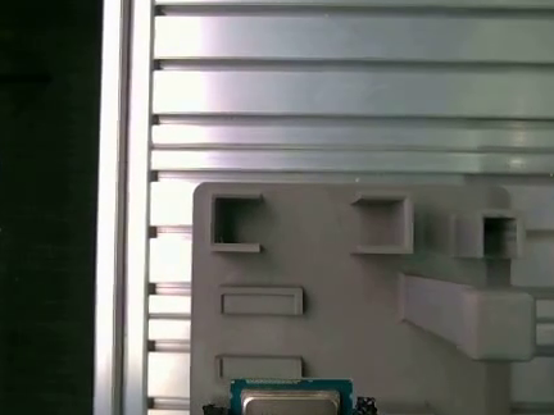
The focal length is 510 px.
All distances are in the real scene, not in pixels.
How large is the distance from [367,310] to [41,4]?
1.246 m

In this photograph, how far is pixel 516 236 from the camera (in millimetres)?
314

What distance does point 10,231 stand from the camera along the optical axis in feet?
3.925

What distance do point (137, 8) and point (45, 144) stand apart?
3.174 ft

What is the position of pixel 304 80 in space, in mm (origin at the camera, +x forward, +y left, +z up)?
(365, -19, 90)

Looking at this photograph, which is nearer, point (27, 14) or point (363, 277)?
point (363, 277)

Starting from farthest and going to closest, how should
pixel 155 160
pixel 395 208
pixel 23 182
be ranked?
pixel 23 182 > pixel 155 160 > pixel 395 208

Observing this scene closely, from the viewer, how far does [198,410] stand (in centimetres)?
33.6

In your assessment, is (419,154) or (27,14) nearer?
(419,154)

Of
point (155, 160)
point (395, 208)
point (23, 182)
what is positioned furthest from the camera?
point (23, 182)

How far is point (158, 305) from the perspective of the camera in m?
0.352

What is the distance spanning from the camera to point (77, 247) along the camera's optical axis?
3.923 feet

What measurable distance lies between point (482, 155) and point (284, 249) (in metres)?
0.155

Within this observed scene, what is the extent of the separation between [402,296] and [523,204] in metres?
0.109

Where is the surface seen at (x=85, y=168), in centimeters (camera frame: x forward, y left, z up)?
(121.3, 46.3, 9.4)

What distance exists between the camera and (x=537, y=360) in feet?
1.151

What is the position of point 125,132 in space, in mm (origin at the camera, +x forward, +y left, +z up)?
(363, 109, 54)

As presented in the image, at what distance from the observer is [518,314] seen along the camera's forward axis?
0.683 ft

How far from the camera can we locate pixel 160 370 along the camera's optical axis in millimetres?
348

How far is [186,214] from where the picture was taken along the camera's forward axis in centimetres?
35.6

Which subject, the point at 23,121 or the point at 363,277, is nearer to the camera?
the point at 363,277

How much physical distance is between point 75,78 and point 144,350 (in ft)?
3.458

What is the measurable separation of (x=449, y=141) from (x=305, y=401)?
0.266 m
